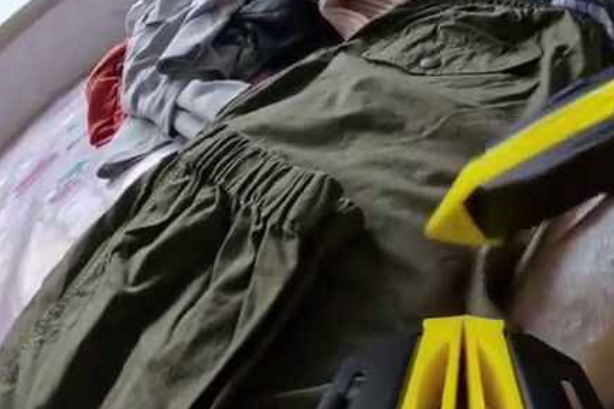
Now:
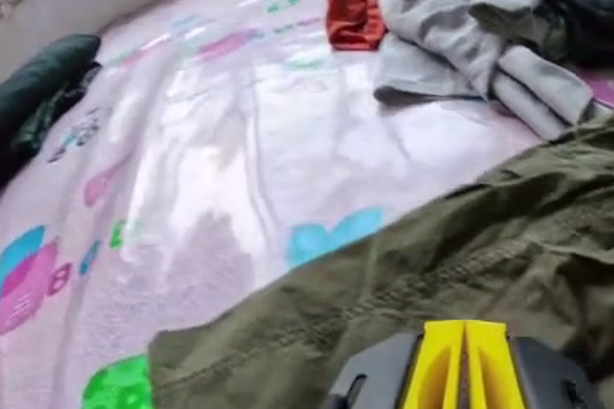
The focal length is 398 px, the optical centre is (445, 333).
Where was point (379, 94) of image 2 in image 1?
[103, 172]
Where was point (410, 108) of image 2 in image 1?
[127, 173]
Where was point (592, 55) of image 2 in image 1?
[277, 55]
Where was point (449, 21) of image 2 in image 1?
[149, 86]
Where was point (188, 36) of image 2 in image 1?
[16, 174]
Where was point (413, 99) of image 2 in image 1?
[129, 165]
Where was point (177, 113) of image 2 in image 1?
out of view
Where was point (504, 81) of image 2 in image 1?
[180, 116]
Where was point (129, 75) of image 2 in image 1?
out of view
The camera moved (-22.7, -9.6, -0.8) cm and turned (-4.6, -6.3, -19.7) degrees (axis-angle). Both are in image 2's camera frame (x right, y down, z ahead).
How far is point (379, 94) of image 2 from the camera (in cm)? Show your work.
In image 1: (103, 172)
Lens distortion: too large to triangulate
Estimated depth ~ 40.8 cm
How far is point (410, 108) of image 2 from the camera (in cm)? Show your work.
In image 1: (127, 173)
Lens distortion: too large to triangulate
Estimated depth ~ 40.8 cm
